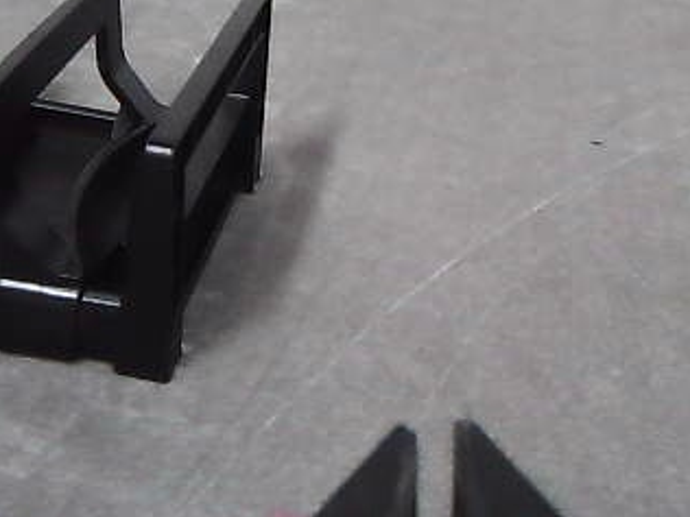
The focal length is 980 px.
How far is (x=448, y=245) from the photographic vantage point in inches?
14.38

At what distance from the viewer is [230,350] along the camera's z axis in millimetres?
308

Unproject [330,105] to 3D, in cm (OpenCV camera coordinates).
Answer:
(-0.6, -6.9, 44.2)

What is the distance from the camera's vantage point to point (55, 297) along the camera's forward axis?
289 millimetres

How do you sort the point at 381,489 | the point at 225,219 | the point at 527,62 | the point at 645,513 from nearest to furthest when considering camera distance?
the point at 381,489, the point at 645,513, the point at 225,219, the point at 527,62

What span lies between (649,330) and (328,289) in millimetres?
113

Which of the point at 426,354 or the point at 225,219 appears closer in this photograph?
the point at 426,354

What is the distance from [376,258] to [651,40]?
11.43 inches

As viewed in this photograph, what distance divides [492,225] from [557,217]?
0.03 m

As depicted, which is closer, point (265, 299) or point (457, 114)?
point (265, 299)

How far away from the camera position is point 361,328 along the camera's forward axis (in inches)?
12.68

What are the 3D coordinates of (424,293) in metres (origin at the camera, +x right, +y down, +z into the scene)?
(0.028, 0.012, 0.340)

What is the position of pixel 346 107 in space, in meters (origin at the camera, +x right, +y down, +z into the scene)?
(0.000, -0.068, 0.442)

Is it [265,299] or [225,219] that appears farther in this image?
[225,219]

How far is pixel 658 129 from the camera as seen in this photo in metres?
0.46

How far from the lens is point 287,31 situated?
49.9 centimetres

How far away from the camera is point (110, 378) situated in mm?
293

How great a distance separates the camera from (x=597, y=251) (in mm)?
373

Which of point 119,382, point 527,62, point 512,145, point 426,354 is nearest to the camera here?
point 119,382

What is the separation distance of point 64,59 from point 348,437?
14.5 cm

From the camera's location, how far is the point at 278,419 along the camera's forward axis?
28.6 cm

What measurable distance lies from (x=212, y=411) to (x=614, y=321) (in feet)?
0.47

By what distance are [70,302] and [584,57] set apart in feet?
1.09
